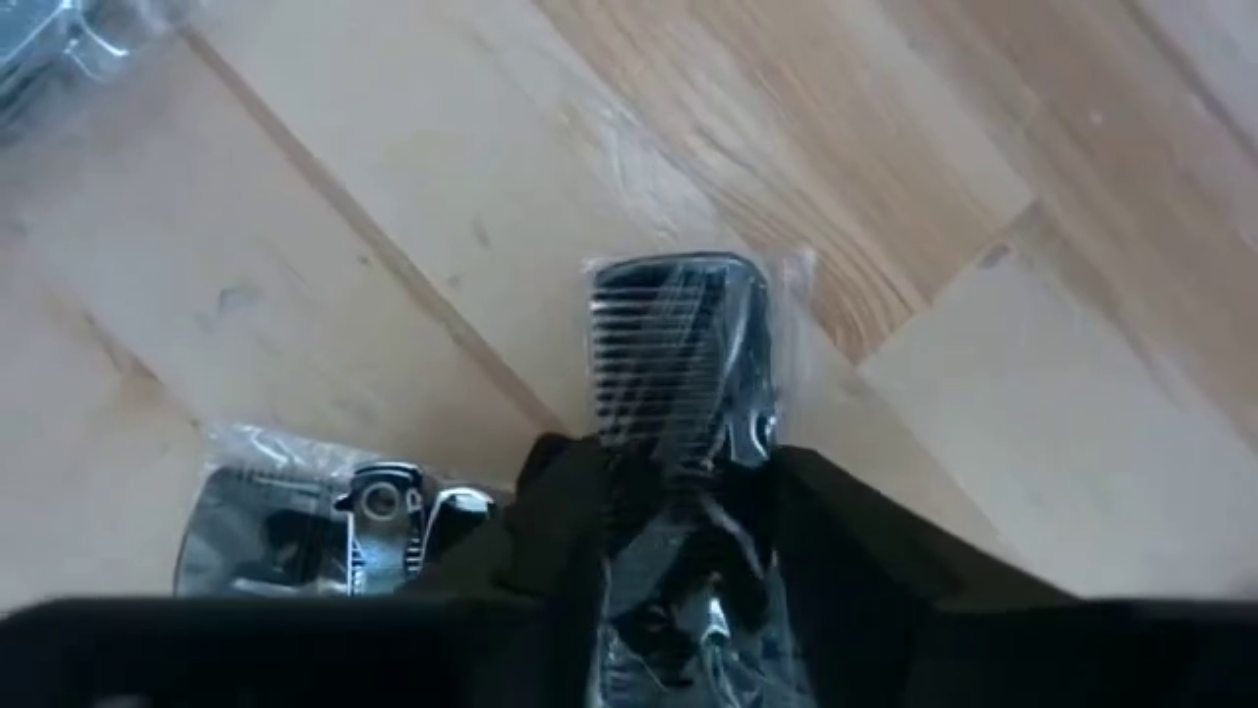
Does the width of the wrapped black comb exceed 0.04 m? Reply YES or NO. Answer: NO
